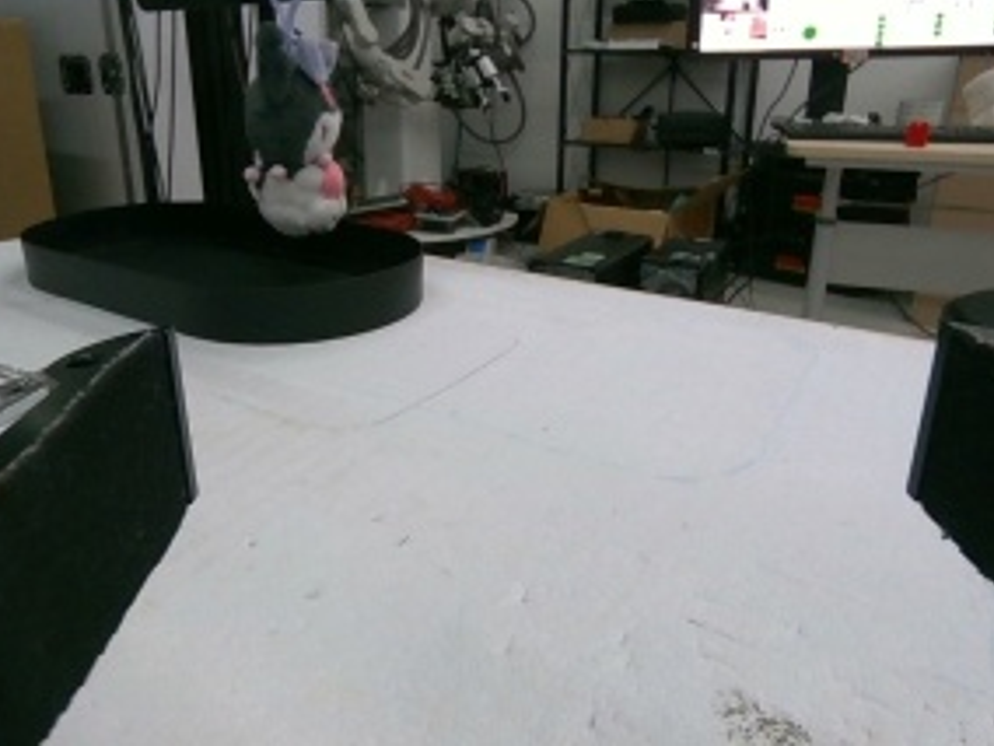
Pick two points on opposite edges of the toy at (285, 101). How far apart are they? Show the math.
True span: about 5.3 cm
Opposite edges: (246, 101), (334, 101)
Apparent span = 334 - 246 = 88 px
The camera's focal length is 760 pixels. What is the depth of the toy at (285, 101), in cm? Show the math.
Depth = focal length * true span / apparent span = 760 * 5.3 / 88 = 45.8 cm
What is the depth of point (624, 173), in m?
3.31
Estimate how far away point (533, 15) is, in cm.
326.9
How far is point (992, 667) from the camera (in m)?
0.18
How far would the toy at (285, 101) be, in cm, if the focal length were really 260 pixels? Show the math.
Depth = focal length * true span / apparent span = 260 * 5.3 / 88 = 15.7 cm
